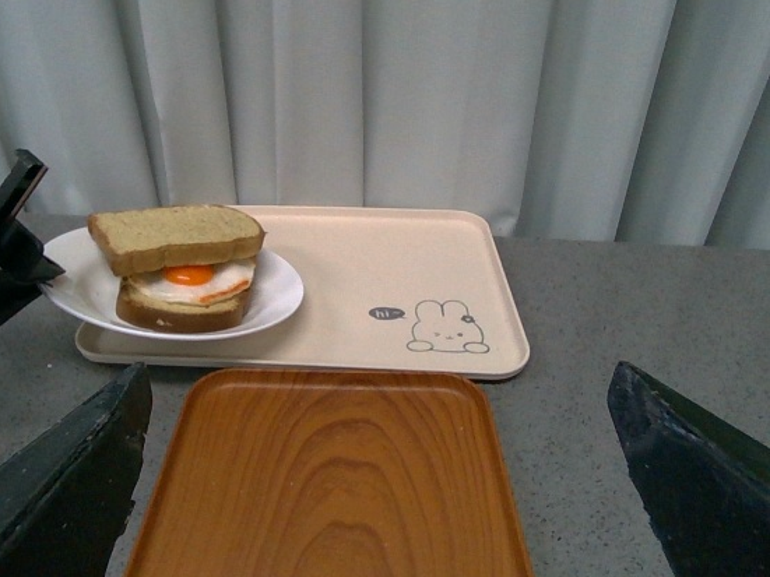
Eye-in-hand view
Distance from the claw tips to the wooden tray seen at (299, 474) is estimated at 29 cm.
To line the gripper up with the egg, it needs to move 12 cm to the left.
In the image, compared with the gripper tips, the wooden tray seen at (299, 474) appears lower.
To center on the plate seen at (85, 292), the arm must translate left.
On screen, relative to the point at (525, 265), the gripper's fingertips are lower.
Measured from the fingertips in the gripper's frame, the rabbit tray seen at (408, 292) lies 7 cm to the right, 23 cm down and 37 cm forward.
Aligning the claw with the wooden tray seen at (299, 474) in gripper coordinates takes 2 cm to the left and 24 cm down.
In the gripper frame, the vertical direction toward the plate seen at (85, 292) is down.
